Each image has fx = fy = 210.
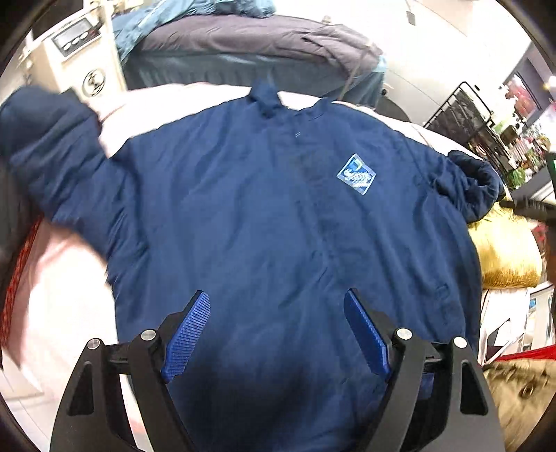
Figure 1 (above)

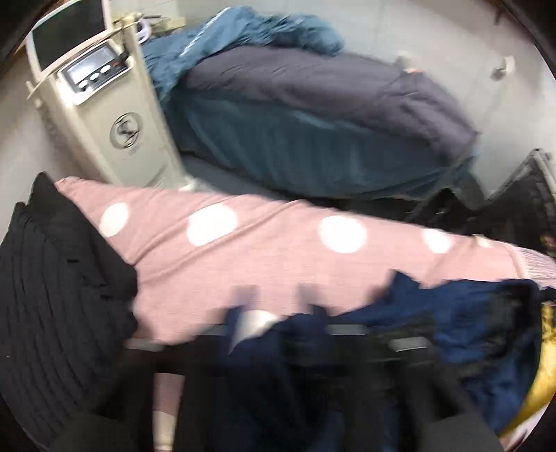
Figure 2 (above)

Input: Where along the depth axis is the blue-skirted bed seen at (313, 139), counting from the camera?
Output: The depth is 0.723m.
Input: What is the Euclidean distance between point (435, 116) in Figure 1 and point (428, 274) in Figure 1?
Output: Looks like 1.335m.
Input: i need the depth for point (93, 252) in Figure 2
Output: 0.184m, roughly.
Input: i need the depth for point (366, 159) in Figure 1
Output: It's about 0.341m away.
